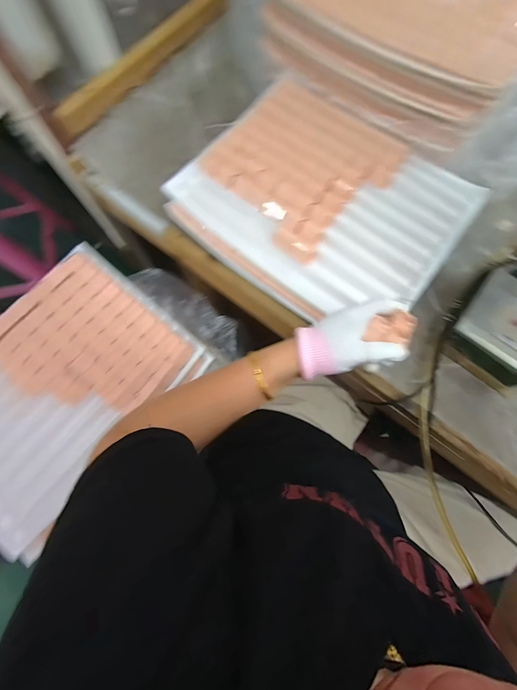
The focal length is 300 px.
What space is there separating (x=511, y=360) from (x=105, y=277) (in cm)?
64.2

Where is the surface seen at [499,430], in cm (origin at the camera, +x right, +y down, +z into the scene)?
(35.2, 12.5, 43.3)

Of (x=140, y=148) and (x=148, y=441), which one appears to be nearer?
(x=148, y=441)

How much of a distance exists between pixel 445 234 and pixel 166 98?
564 millimetres

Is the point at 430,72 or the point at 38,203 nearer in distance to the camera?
the point at 430,72

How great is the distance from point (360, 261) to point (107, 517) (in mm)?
427

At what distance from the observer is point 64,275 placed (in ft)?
1.720

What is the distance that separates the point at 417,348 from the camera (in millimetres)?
464

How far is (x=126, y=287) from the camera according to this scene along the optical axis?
1.714 feet

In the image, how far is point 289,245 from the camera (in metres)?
0.429

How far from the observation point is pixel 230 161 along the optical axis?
45.7 cm

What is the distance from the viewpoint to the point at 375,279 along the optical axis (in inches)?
16.90

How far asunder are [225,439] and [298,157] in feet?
1.420

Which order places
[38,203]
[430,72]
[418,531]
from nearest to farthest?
[430,72] → [418,531] → [38,203]

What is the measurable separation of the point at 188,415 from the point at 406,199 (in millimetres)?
453

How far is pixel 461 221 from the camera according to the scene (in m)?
0.452

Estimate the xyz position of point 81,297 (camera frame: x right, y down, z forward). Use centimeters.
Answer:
(-30.6, -8.3, 51.1)

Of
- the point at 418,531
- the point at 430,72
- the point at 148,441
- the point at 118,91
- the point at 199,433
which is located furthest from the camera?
the point at 118,91

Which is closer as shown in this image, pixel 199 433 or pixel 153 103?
pixel 199 433

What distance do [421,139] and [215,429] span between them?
1.743 feet

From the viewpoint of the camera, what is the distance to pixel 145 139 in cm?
55.6

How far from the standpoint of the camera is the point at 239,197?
1.479 feet

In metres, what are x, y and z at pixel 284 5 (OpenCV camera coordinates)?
(0.037, -0.483, 0.421)
